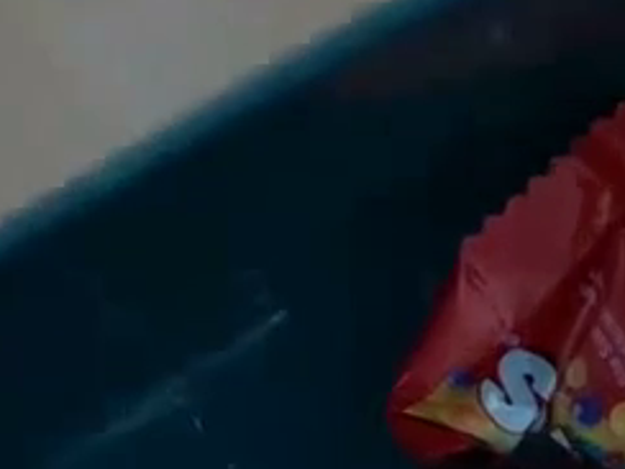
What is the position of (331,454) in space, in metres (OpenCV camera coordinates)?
(0.003, 0.033, 0.124)

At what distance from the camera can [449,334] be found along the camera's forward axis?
10.3 centimetres

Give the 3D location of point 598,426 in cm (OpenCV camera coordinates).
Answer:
(3.5, 2.4, 9.9)

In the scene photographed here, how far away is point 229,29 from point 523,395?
75 millimetres

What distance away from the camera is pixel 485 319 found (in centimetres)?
10.2

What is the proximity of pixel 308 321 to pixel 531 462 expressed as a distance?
0.044m

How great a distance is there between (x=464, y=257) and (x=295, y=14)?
54mm

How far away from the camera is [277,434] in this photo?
125 mm

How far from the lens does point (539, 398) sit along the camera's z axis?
10.0 centimetres

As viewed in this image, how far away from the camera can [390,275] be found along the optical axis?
12.4 cm

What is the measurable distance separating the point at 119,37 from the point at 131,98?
10mm

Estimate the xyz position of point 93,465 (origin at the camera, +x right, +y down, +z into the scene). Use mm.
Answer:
(-33, 35, 126)

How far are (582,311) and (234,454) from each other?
0.185ft

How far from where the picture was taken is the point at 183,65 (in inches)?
5.40

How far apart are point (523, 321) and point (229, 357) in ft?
0.150

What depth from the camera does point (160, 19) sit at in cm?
13.9

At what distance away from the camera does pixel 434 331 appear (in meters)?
0.103

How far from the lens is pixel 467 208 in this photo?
11.9 cm
